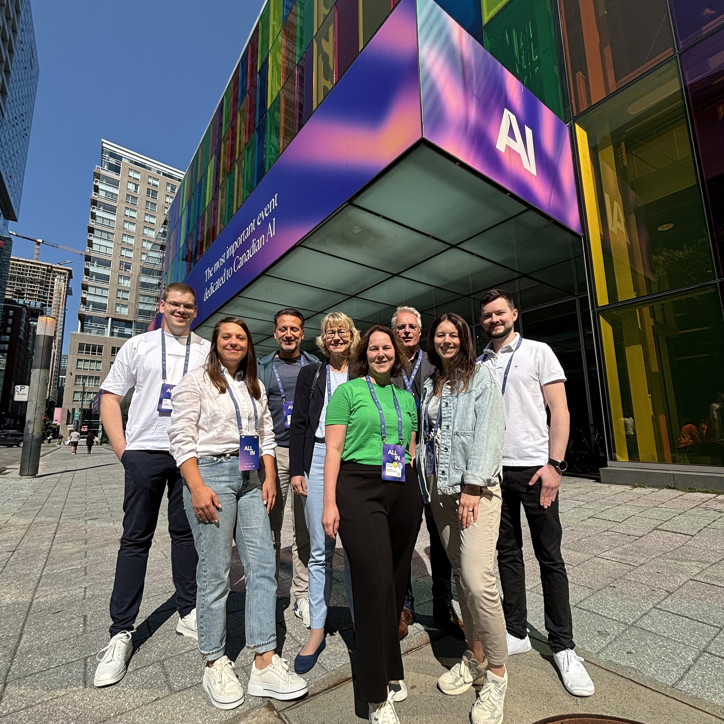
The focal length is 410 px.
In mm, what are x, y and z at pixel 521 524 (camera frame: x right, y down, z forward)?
(1642, 1669, 4242)

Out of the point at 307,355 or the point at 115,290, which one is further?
the point at 115,290

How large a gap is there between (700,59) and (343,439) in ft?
31.5

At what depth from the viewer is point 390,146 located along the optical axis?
19.9 ft

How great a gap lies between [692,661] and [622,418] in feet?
20.6

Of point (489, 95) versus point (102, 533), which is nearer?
point (102, 533)

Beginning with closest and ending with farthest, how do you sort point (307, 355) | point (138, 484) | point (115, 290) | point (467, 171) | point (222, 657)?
1. point (222, 657)
2. point (138, 484)
3. point (307, 355)
4. point (467, 171)
5. point (115, 290)

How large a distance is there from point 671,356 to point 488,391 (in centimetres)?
701

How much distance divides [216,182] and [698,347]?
15874 millimetres

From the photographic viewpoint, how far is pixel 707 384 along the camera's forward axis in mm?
6688

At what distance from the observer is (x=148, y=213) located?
3125 inches

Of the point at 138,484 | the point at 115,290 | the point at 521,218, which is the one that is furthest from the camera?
the point at 115,290

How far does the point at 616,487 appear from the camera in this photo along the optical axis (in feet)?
23.0

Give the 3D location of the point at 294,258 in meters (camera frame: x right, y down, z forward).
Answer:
(-1.43, -2.20, 8.81)

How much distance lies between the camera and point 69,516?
651cm

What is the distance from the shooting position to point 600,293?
8062mm

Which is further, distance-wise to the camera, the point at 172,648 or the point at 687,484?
the point at 687,484

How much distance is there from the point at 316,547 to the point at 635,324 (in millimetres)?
7646

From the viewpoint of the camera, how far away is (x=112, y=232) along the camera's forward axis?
76.1m

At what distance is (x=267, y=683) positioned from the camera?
1954mm

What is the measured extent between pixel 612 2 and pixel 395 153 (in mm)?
6426

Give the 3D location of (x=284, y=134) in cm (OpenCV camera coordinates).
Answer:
(-210, -618, 1120)

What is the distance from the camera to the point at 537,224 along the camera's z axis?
7531 millimetres
